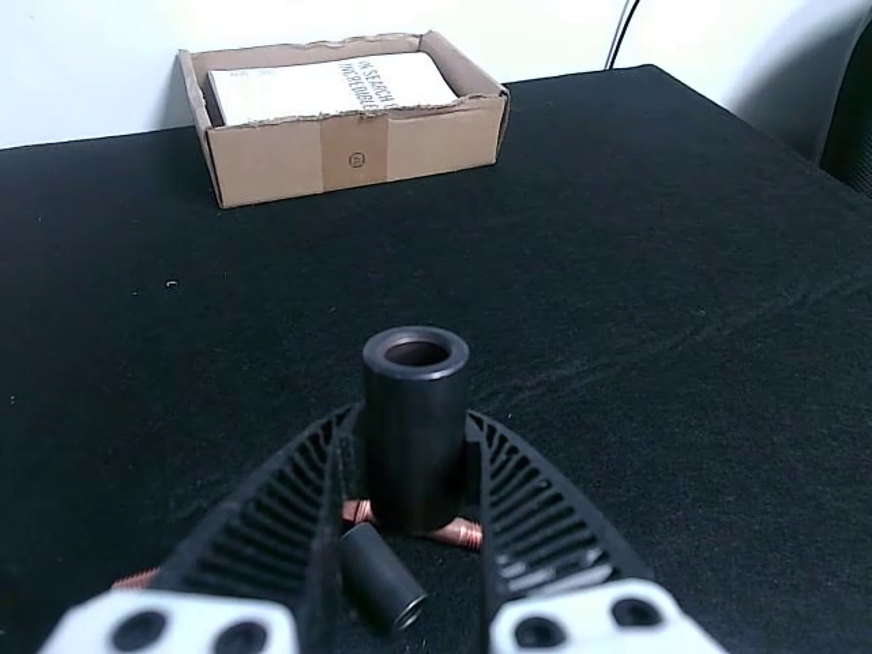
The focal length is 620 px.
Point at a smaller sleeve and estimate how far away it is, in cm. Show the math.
Location: (383, 579)
Edge pixels: (353, 598), (400, 560)
Size in pixels = √((400 − 353)² + (598 − 560)²) = 60 px
True size ≈ 2.0 cm
Depth = focal length × true size / size in pixels = 620 × 2.0 / 60 = 20.7 cm
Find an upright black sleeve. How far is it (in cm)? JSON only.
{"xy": [416, 409], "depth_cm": 11.1}
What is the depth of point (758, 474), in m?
0.267
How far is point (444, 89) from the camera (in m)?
0.394
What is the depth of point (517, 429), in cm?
27.3
